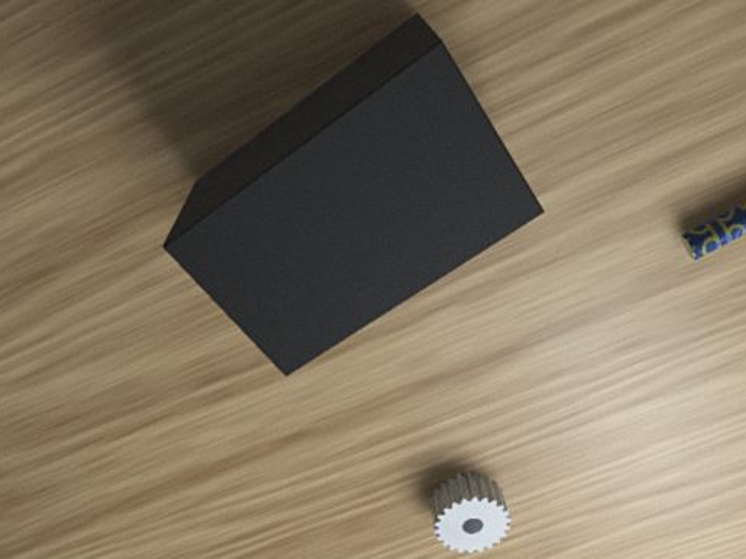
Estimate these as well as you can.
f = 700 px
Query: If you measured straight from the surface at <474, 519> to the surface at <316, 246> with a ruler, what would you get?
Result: 24.4 cm
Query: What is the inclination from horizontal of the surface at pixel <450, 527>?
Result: 0 degrees
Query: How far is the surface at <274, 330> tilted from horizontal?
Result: 0 degrees
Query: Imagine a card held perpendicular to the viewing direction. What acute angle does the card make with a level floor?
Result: 26 degrees
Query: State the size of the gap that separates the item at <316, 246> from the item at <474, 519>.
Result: 15.8 cm
